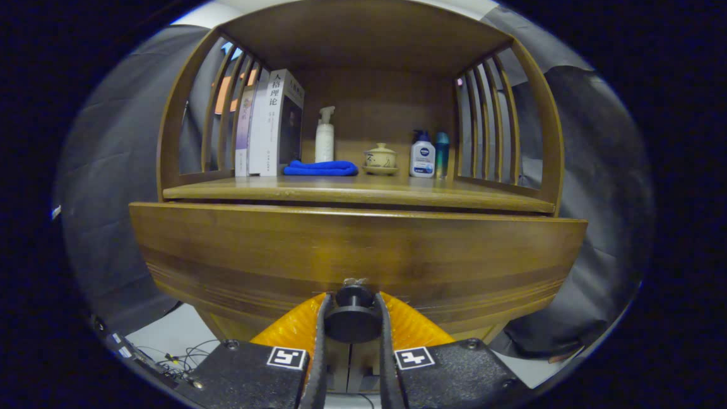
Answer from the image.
**How far is the white spray bottle at <324, 136> located from the point at <382, 97>? Answer in a sentence. Answer none if you can't see it.**
The white spray bottle at <324, 136> and the point at <382, 97> are 21 cm apart.

**Find a saucer and give the pixel. Answer none if you can't see it.**
<380, 171>

**please estimate depth for the point at <294, 89>
Answer in a sentence.**
The point at <294, 89> appears at a camera distance of 38 cm.

**what depth is the wooden cabinet at <357, 250> at
Answer in a sentence. Answer none if you can't see it.**
Seen from the camera, the wooden cabinet at <357, 250> lies at a depth of 13 cm.

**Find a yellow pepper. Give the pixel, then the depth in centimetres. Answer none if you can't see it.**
none

**Locate a lotion bottle with one point. Answer none if you can't see it.**
<422, 154>

